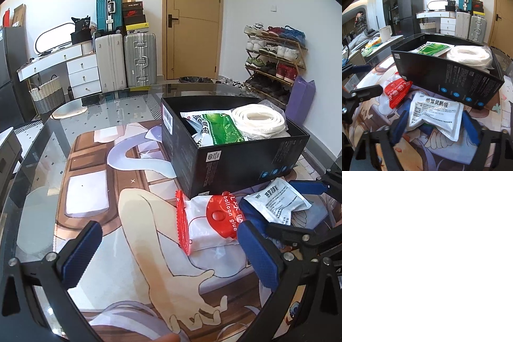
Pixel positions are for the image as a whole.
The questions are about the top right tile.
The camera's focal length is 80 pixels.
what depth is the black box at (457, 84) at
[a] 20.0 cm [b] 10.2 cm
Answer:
b
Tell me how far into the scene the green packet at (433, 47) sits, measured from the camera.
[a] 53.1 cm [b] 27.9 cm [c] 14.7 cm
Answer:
c
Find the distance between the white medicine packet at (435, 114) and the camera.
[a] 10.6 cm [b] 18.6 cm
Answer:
a
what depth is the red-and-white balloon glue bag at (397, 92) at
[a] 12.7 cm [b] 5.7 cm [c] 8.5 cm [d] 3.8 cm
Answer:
a
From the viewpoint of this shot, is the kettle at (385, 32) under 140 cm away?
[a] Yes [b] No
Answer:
a
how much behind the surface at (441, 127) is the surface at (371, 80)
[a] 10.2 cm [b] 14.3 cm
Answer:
a
